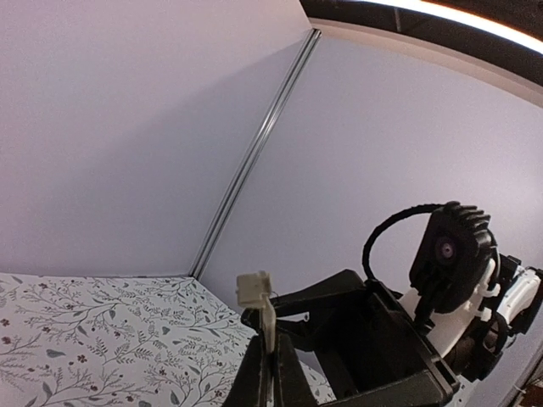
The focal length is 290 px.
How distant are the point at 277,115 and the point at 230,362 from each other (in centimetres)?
72.4

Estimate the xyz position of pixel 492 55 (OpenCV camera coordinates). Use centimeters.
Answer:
(173.0, -111.5, 158.3)

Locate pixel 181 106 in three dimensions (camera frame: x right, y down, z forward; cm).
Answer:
(-20.3, -21.5, 62.6)

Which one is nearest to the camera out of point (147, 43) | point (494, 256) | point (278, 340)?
point (278, 340)

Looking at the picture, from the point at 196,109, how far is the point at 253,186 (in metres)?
0.324

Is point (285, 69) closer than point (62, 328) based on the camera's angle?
No

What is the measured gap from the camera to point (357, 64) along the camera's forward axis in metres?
0.817

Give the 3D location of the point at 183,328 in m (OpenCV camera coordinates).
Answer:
(-0.192, 0.290, 0.588)

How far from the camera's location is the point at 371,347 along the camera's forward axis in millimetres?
158

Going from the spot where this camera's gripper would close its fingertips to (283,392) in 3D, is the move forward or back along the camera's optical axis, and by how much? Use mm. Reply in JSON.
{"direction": "back", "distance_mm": 34}

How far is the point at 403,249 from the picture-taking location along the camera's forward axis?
67.3 centimetres

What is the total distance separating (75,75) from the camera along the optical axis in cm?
39.7

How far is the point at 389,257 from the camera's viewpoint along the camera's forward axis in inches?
27.00

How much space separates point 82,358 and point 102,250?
0.300 metres

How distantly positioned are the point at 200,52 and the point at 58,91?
33.2cm

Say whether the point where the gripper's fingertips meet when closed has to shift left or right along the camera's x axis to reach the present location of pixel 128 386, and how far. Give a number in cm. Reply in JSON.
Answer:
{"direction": "left", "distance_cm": 21.8}

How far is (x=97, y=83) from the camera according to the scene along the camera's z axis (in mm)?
440

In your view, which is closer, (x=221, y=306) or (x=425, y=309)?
(x=425, y=309)

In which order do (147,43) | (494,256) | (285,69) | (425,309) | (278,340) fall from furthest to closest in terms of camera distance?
(285,69) > (147,43) > (425,309) > (494,256) > (278,340)

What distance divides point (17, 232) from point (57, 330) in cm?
20.3

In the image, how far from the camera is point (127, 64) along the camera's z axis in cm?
47.2

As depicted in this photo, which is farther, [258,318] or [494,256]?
[258,318]

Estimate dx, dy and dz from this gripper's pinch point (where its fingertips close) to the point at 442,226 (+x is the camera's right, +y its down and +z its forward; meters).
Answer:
(0.085, -0.038, 0.032)

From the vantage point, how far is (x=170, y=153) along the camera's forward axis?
661 millimetres

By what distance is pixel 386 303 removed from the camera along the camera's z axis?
0.170 metres

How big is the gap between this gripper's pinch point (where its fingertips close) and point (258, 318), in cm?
5.7

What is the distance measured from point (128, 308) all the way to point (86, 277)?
12.7 centimetres
